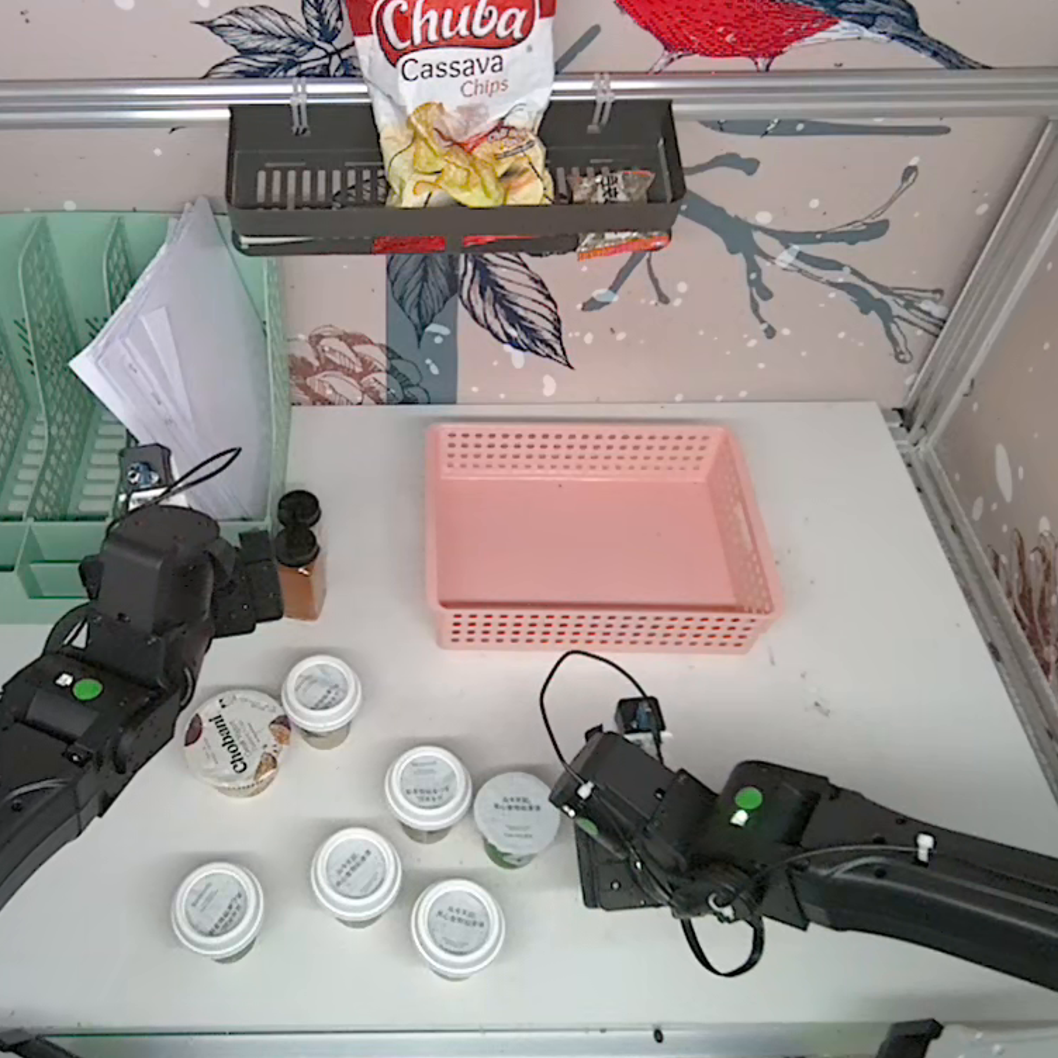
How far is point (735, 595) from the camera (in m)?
1.07
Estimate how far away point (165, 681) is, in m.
0.60
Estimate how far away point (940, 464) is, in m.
1.25
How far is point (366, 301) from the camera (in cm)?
117.1
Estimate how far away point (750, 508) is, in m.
1.05
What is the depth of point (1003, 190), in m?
1.07
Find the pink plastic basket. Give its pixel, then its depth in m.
(552, 536), 1.135 m
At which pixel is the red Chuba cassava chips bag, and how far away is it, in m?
(456, 131), 0.869 m
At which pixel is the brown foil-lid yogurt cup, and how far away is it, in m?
(237, 742), 0.913 m
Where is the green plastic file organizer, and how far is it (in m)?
(30, 434), 1.232 m
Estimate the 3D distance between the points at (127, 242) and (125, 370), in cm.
21.7
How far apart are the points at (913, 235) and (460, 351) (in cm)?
50.8
